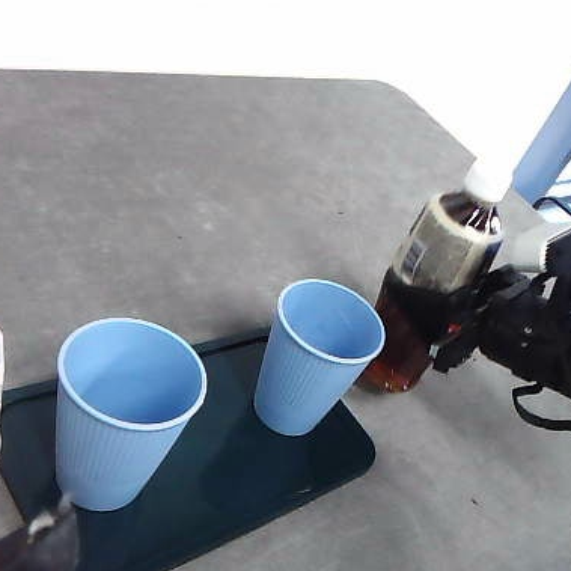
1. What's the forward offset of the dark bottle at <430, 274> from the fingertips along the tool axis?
396 mm
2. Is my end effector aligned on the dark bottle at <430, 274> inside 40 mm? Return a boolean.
False
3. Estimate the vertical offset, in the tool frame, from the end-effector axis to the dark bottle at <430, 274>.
Down 50 mm
